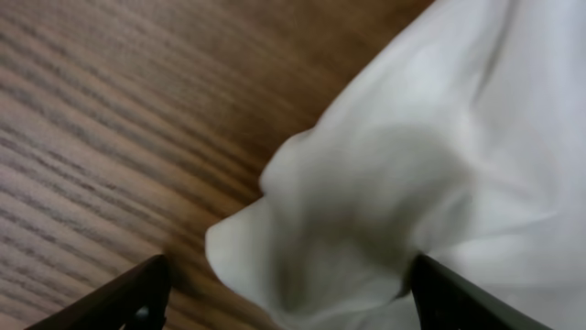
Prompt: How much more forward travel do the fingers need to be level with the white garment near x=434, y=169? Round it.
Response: 2 cm

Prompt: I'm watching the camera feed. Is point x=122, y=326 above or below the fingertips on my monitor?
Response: Below

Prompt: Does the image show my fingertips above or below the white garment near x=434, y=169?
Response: Below

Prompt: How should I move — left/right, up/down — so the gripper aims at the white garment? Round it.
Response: Right: 5 cm; up: 3 cm

